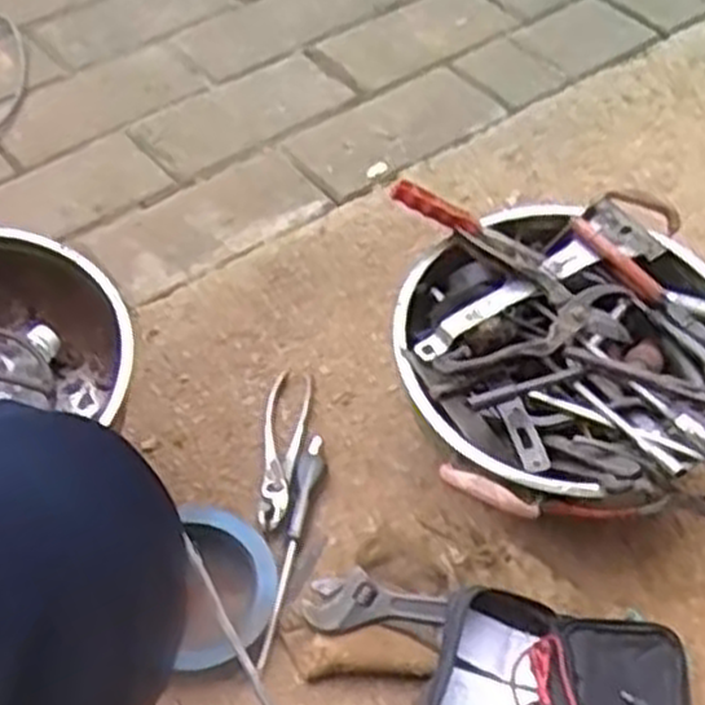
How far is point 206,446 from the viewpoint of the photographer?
0.996m

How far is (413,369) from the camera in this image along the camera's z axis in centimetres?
90.2

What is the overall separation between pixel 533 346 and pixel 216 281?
1.408 feet

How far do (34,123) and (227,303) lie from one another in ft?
1.387

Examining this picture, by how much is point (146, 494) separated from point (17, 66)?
1136 mm

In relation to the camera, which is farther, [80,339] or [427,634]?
[80,339]

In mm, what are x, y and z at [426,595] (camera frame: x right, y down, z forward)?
(68, 224, 863)

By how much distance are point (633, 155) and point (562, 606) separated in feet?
2.249

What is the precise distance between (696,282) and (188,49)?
0.851 metres

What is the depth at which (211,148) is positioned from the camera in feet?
4.340

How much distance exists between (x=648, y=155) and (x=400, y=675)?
81.8 centimetres

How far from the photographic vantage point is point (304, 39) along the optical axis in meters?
1.500

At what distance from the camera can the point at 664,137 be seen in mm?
1357

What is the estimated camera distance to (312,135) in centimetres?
132.7

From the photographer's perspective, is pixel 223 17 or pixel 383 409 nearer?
pixel 383 409

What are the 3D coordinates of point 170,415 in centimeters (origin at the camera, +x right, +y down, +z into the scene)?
(-19.8, 6.9, 101.8)

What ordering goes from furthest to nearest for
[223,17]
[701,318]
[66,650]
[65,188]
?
[223,17]
[65,188]
[701,318]
[66,650]

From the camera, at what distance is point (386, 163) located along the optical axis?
1291 mm

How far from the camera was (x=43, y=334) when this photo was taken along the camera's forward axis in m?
0.932

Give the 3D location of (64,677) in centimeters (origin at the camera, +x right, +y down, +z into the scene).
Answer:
(-12.9, 14.5, 40.6)

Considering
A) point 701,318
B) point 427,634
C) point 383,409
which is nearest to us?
point 427,634

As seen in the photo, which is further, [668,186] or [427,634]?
[668,186]

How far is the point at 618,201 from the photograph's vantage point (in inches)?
39.26
